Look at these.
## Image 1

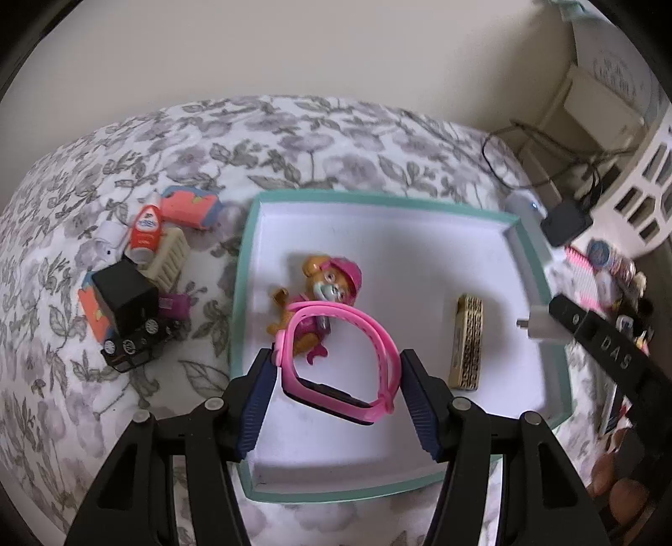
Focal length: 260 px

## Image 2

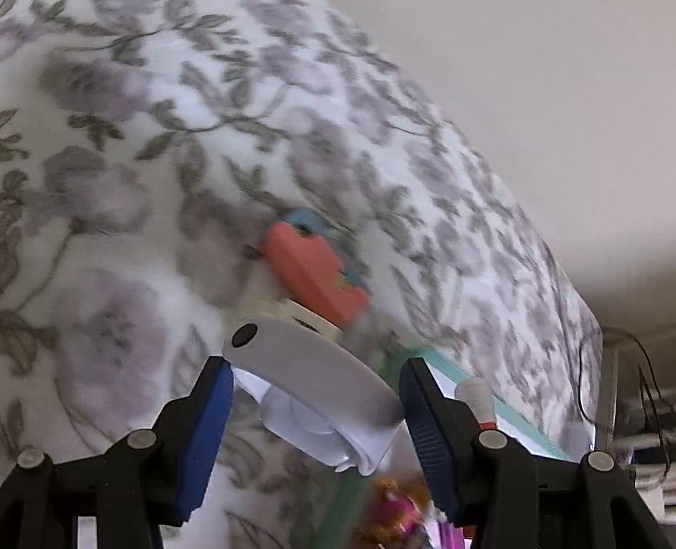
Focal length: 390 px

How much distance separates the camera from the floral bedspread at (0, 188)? roughly 13.7 centimeters
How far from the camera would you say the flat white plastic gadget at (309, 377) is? roughly 9.9 centimeters
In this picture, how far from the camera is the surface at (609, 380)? roughly 56.0 centimeters
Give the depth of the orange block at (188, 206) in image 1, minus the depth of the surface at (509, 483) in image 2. 13.9 centimeters
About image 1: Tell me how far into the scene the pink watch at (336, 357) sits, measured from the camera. roughly 18.3 centimeters
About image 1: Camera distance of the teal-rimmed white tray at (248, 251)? roughly 18.5 centimeters
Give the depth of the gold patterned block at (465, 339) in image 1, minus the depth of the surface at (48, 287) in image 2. 3.8 centimeters
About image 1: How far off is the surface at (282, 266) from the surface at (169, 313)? roughly 10.1 centimeters
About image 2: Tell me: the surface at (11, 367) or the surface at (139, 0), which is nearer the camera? the surface at (11, 367)
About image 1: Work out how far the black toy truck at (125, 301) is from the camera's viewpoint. roughly 13.1 centimeters
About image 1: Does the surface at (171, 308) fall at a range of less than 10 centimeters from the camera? no
